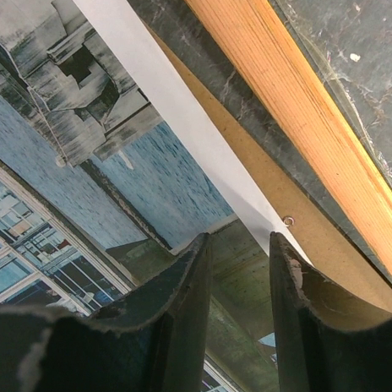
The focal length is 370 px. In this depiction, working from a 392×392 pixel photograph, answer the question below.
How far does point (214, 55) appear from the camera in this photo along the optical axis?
125mm

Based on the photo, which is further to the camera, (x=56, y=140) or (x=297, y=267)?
(x=56, y=140)

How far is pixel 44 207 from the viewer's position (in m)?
0.151

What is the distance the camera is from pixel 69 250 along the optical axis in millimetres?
160

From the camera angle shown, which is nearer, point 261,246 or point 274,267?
point 274,267

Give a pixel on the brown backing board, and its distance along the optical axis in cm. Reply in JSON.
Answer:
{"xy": [328, 254], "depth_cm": 15.6}

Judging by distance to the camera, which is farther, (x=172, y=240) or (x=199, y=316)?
(x=172, y=240)

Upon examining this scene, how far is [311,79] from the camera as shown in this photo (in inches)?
4.48

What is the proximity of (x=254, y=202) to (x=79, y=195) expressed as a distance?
6.8 centimetres

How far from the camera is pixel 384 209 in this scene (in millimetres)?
128

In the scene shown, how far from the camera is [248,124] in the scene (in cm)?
13.5

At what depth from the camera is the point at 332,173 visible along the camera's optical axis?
123mm

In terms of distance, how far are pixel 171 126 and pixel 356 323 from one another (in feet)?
0.310

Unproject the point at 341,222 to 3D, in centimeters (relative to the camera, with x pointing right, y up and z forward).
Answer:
(6.2, -1.1, 15.1)

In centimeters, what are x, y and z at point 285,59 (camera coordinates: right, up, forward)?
(2.7, 4.1, 10.8)

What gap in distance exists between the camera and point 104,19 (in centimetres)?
11.9

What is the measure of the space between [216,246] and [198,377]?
0.201 ft

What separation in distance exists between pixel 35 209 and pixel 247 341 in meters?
0.113
